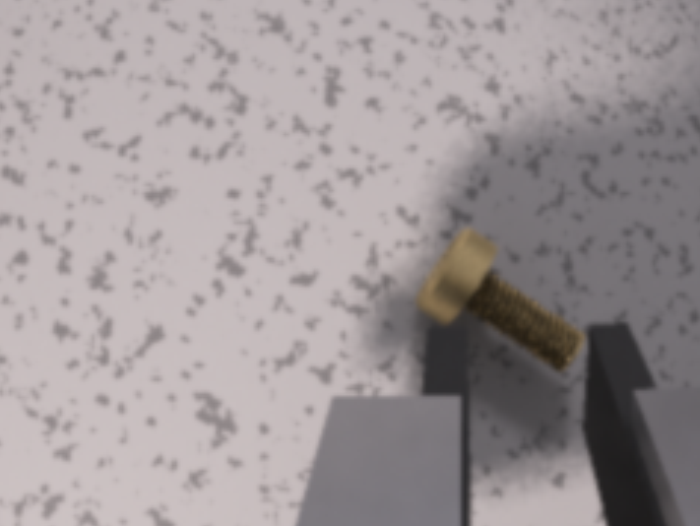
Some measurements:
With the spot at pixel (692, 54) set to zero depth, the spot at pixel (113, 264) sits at -3.1 cm.
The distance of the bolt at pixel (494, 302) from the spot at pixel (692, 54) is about 9.8 cm.
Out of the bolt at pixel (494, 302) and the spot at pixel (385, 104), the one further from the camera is the spot at pixel (385, 104).
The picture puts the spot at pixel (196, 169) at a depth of 14.9 cm.
